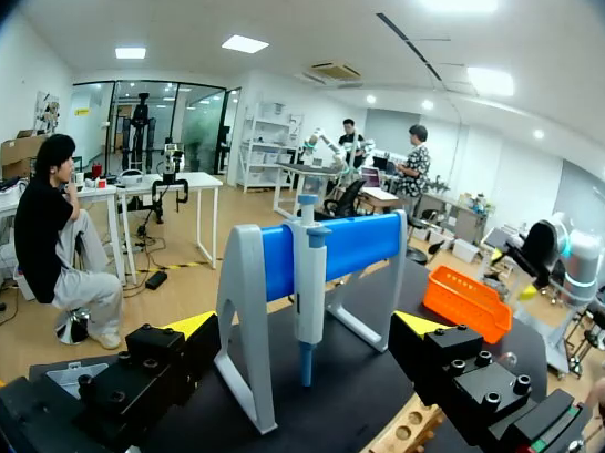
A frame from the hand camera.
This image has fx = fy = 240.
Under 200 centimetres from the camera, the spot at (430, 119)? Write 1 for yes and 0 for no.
0
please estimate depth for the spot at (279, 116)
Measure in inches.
175 inches
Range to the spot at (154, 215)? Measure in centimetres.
266 centimetres
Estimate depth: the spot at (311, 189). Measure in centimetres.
533 centimetres
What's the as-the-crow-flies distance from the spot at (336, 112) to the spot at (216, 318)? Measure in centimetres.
591 centimetres
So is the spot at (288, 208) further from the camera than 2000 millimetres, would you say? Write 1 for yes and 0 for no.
1
